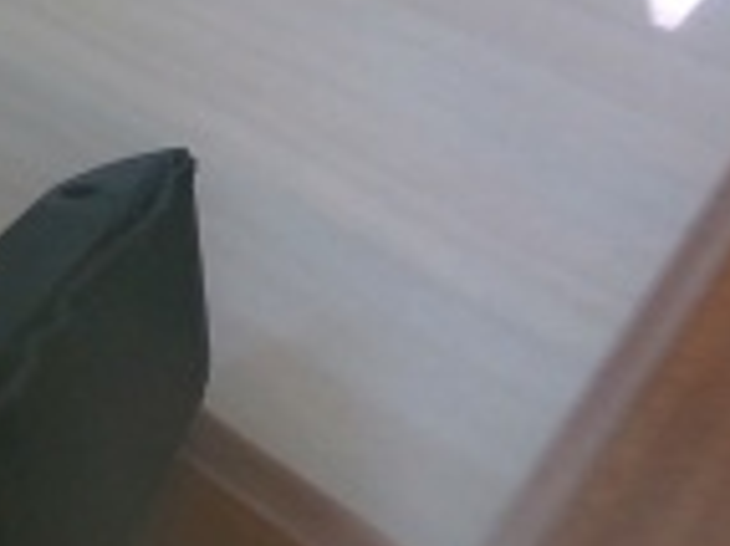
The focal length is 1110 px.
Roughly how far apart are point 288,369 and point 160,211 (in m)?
0.067

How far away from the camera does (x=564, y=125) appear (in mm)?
150

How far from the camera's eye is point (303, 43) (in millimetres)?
178

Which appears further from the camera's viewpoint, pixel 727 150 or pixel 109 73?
pixel 109 73

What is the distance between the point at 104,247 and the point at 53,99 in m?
0.123

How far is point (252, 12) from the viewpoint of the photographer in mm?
186

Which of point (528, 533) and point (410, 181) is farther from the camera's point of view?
point (410, 181)

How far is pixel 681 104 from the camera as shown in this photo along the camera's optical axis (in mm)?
144

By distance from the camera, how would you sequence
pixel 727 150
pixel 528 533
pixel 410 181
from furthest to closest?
pixel 410 181
pixel 727 150
pixel 528 533

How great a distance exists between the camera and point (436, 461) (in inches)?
5.50

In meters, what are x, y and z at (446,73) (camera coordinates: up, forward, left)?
(0.030, 0.163, -0.012)

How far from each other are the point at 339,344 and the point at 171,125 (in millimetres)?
53

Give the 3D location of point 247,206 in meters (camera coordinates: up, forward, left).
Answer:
(0.010, 0.170, 0.017)

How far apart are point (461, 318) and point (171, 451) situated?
0.196 feet

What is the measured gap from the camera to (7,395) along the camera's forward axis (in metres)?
0.069

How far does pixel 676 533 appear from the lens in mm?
78

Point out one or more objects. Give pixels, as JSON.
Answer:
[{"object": "transparent pane", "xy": [313, 28]}]

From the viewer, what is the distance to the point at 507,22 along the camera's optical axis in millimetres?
162
